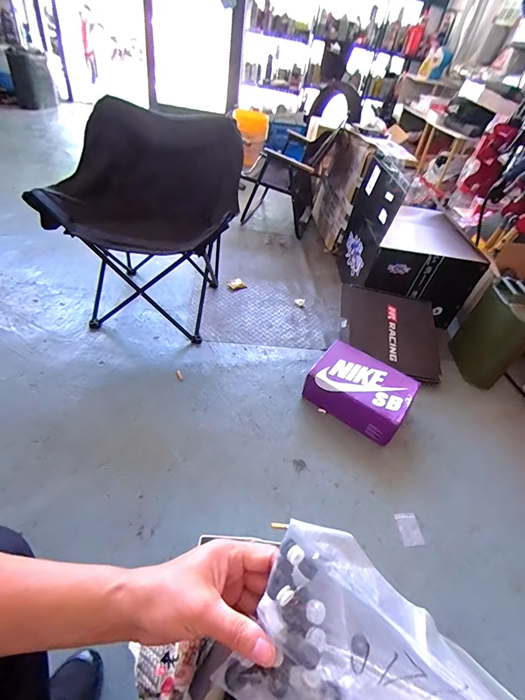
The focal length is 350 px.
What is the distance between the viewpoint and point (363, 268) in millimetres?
1527

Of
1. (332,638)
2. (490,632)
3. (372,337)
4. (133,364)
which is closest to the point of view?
(332,638)

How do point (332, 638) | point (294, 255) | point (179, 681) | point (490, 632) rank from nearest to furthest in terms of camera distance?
point (332, 638), point (179, 681), point (490, 632), point (294, 255)

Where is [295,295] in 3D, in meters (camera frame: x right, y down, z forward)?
(0.152, -0.251, 1.631)

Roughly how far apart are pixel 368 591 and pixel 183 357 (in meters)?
1.09

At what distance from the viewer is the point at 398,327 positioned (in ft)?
4.60

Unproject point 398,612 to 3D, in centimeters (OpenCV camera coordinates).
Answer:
(10.0, 19.3, 26.1)

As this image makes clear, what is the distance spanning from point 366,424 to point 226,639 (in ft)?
2.94

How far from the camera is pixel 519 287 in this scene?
1.26 m

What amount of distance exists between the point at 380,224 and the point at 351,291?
27.9cm

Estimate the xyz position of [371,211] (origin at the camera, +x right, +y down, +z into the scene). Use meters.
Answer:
(0.467, -0.597, 1.521)

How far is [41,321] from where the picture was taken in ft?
4.39

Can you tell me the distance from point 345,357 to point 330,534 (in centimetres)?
94.9

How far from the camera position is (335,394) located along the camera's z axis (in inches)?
43.92

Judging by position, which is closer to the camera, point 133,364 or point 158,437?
point 158,437

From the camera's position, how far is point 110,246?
3.598 feet

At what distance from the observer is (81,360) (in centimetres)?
120.7

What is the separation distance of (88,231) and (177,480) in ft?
2.56

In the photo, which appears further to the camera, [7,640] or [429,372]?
[429,372]

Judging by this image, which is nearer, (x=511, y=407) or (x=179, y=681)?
(x=179, y=681)

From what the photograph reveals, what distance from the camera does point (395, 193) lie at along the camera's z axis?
132.3 cm

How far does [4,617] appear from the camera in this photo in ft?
0.95

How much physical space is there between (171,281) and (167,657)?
1.32 metres
